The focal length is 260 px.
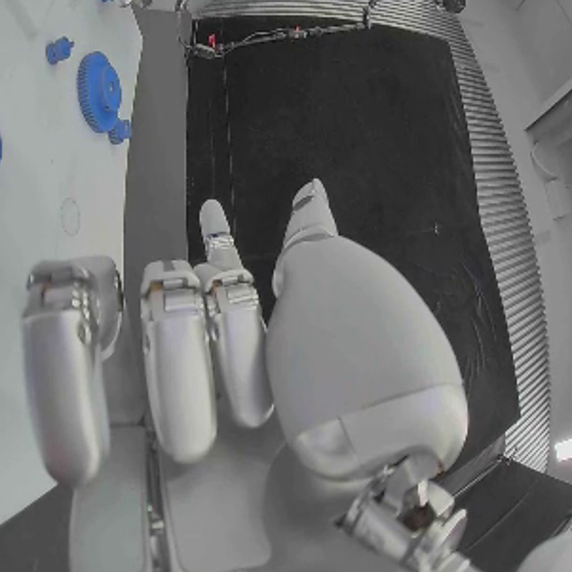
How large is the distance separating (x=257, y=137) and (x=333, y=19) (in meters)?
0.492

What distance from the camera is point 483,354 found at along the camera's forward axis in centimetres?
89.4

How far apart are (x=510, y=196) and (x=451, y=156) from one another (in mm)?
410

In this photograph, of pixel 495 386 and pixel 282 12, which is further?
pixel 495 386

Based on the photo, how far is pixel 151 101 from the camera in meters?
0.334

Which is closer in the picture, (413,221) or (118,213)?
(118,213)

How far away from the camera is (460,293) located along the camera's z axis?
88.6 cm

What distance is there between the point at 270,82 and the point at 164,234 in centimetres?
65.9

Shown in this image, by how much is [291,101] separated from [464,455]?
1360 mm

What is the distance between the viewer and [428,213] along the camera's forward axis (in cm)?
86.9

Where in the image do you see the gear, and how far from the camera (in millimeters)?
(94,84), 152 millimeters

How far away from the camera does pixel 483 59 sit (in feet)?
2.969

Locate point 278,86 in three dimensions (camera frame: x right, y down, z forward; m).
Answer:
(-0.029, -0.570, 0.798)

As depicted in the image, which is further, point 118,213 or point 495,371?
point 495,371

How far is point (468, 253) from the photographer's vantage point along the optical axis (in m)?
0.892

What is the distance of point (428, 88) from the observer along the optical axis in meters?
0.857

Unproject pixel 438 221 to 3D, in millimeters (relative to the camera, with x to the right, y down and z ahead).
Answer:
(591, -183, 874)

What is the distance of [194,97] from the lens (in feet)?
2.524
